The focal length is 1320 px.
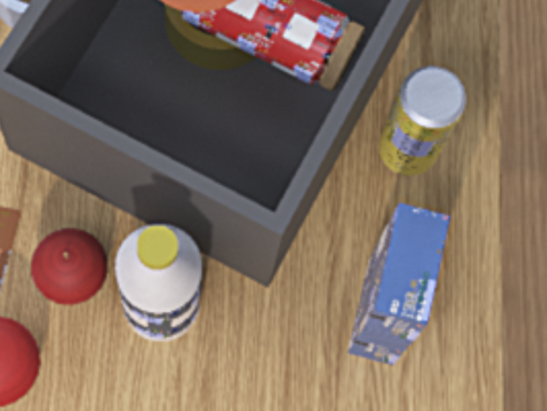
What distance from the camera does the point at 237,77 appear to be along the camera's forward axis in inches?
46.94

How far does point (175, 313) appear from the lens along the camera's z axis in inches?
40.48

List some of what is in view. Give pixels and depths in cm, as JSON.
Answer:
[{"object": "bottle", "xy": [159, 282], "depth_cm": 97.5}, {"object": "box", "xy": [399, 284], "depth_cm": 97.2}, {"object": "jar", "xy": [280, 25], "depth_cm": 108.9}]

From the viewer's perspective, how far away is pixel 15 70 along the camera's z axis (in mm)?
1028

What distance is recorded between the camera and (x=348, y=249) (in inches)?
45.50

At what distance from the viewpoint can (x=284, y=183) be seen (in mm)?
1166

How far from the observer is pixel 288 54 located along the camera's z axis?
1096mm

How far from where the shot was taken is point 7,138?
1128mm
